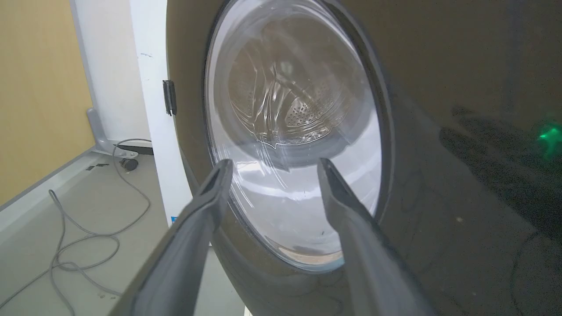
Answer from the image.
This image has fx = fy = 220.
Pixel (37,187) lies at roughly 724 mm from the camera.
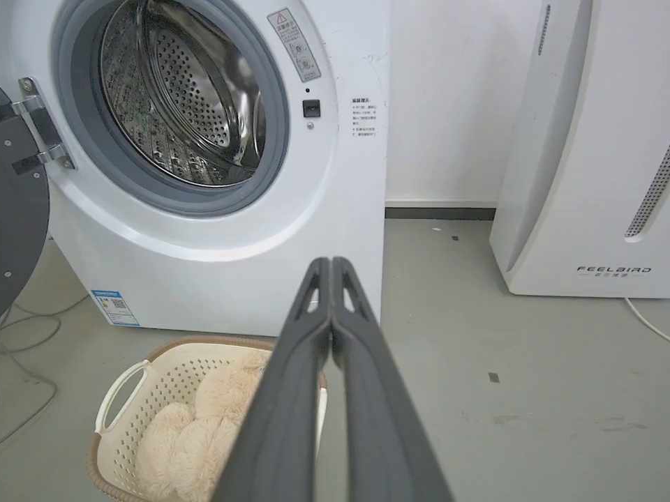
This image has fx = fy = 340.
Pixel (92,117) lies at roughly 508 mm from the camera.
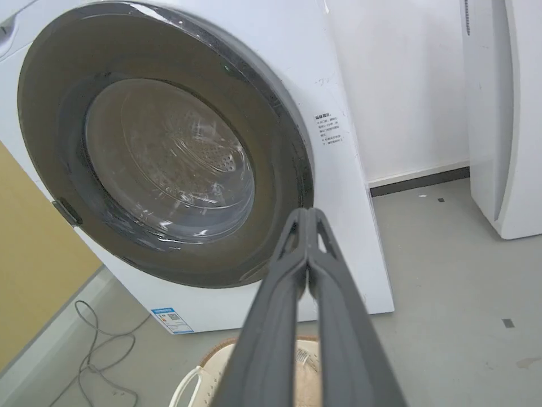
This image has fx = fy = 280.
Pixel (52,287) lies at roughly 1075 mm from the camera.
